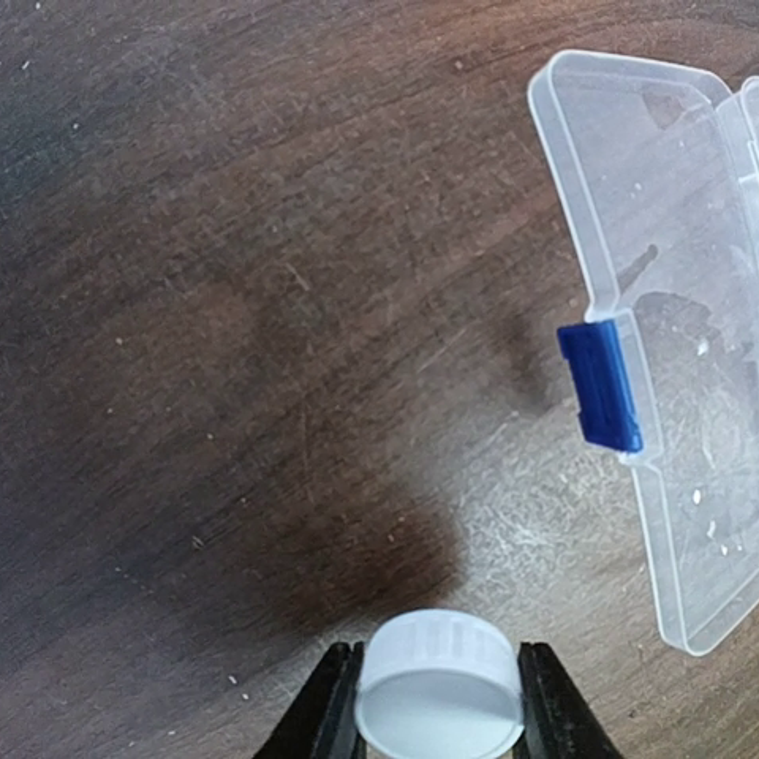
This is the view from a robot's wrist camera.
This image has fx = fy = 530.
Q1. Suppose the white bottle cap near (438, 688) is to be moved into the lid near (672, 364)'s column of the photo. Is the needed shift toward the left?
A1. No

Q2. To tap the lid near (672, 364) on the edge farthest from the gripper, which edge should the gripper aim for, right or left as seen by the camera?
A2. Right

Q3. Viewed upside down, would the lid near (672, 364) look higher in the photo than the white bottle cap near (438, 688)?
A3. No

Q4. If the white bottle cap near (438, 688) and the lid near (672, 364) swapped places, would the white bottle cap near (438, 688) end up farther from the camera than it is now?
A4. Yes

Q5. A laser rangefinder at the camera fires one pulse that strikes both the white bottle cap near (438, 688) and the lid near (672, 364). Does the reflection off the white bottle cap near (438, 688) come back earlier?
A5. Yes

